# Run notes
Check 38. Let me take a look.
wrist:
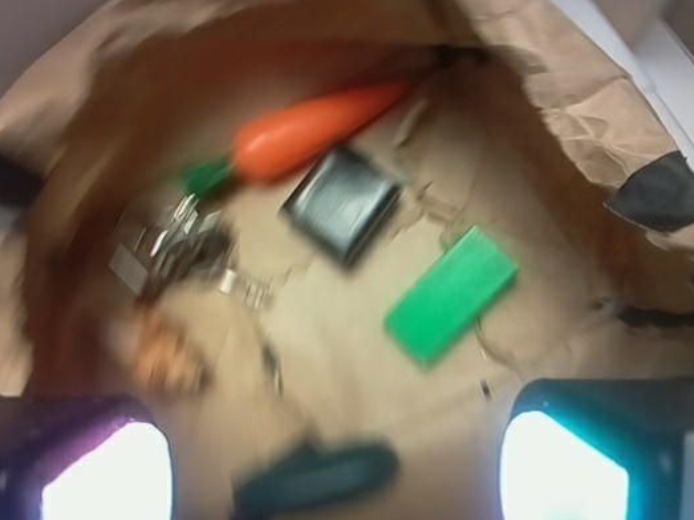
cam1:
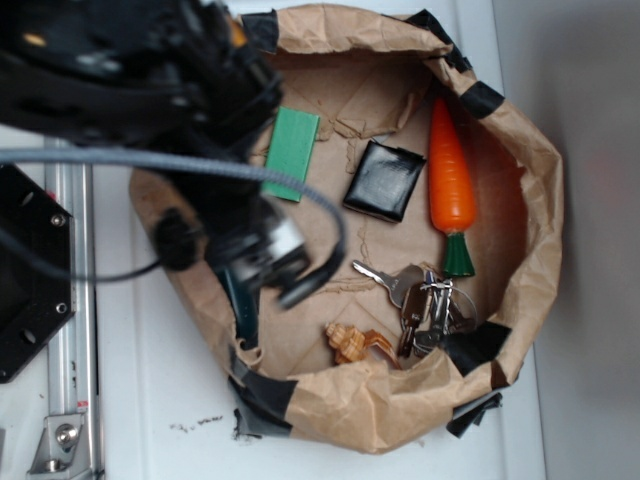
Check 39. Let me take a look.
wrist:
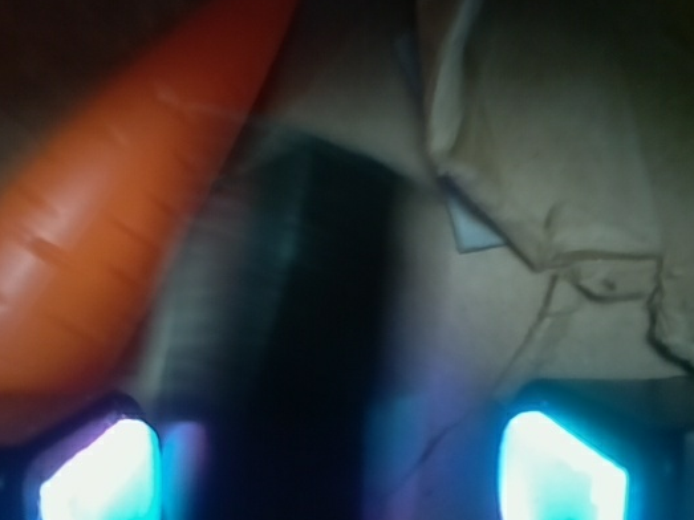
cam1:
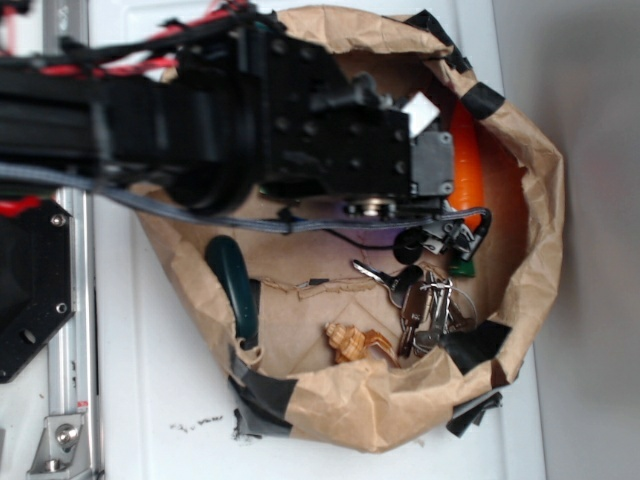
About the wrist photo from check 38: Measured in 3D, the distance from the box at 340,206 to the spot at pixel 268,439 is 12.0 centimeters.
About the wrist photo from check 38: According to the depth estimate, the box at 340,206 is 21.7 centimeters from the camera.
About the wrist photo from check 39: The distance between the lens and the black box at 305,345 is 8.0 centimeters.
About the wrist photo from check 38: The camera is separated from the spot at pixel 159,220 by 23.6 centimeters.
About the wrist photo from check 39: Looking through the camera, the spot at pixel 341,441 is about 7.7 centimeters away.
